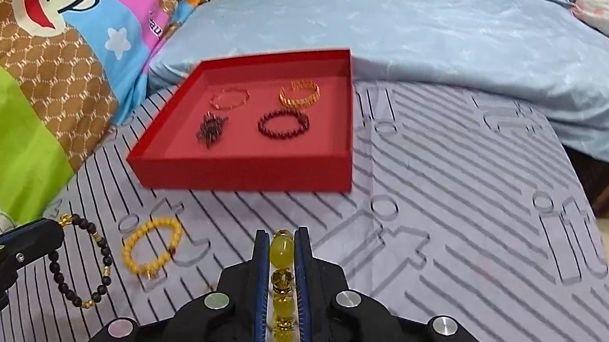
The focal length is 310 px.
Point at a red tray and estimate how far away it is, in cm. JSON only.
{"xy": [310, 171], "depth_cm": 28.1}
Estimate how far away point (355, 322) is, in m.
0.066
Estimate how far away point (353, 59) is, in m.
0.441
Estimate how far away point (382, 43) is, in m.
0.470
